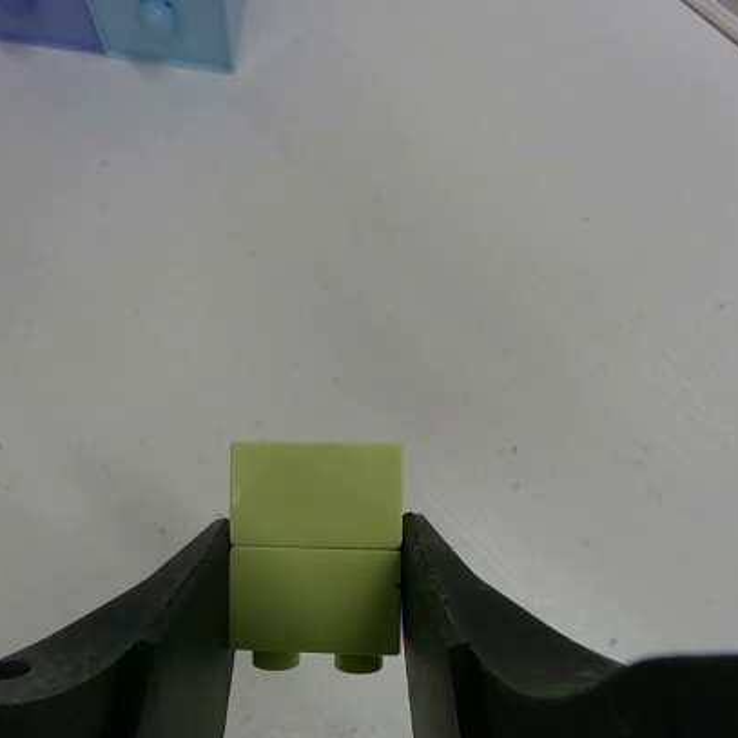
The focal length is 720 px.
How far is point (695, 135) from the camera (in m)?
0.412
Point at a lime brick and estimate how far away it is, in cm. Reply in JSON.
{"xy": [296, 494], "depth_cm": 13.1}
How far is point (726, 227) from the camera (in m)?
0.396
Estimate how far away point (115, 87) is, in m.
0.394
